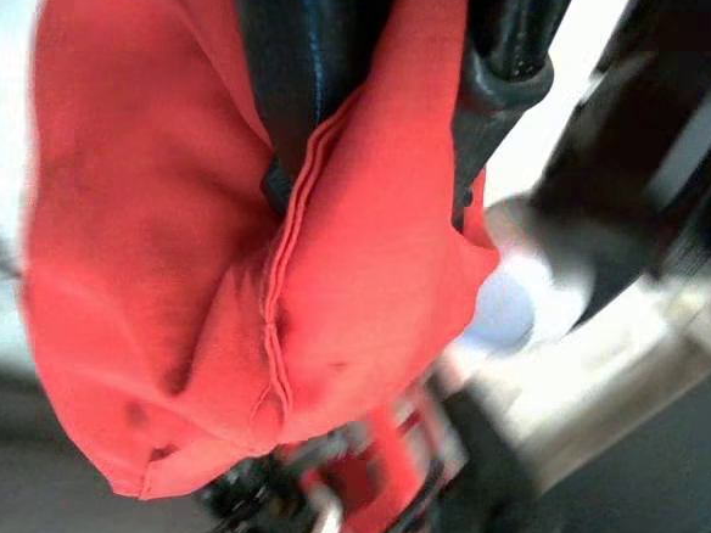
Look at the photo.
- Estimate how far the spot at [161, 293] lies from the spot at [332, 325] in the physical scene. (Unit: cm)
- approx. 4.8 centimetres
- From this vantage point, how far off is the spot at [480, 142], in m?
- approx. 0.064 metres
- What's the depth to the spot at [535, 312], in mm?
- approx. 283 millimetres
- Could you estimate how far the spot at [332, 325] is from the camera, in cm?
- approx. 6.8 centimetres
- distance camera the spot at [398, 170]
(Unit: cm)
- approx. 5.7 centimetres
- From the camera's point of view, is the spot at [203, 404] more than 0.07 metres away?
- yes
